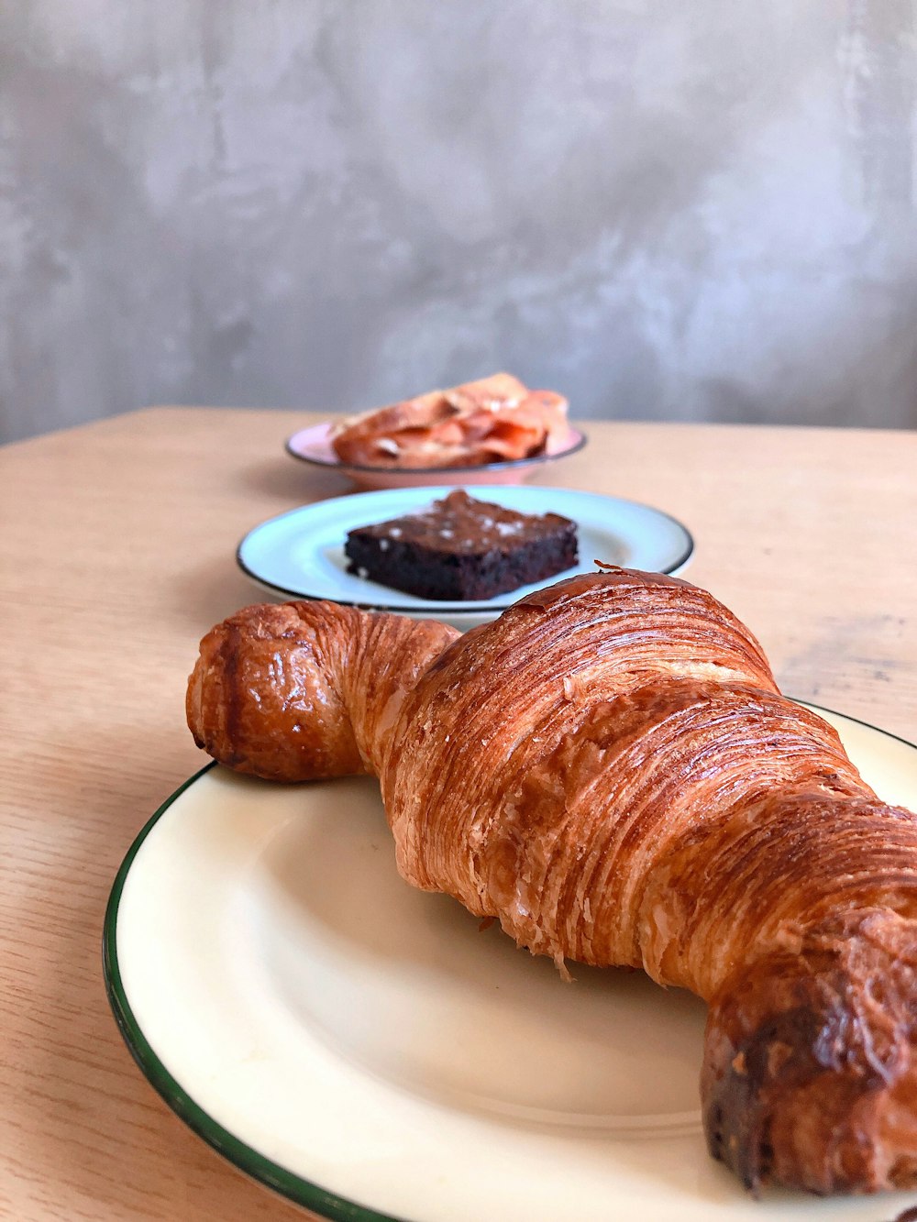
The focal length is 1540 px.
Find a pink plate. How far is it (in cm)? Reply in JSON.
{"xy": [421, 477], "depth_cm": 83.8}
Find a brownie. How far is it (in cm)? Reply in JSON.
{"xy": [461, 549], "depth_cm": 67.0}
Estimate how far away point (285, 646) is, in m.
0.515
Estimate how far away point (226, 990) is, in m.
0.425
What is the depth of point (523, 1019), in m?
0.428
